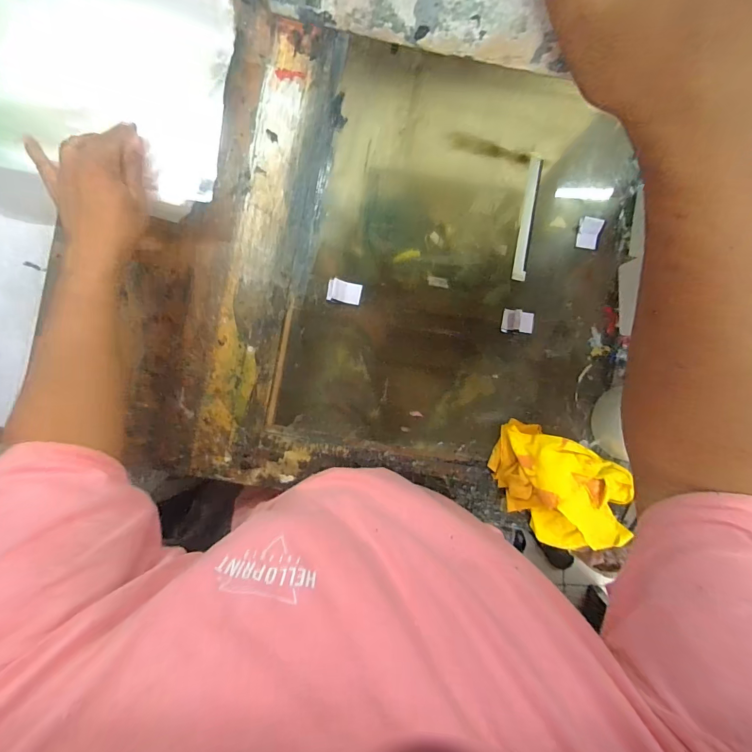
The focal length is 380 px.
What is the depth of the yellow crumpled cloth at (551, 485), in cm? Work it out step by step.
Edge pixels: (491, 474), (633, 534)
True size ≈ 19.5 cm
Size in the image = √((633 - 491)² + (534 - 474)²) = 154 px
Depth = focal length · true size / size in the image = 380 · 19.5 / 154 = 48.1 cm
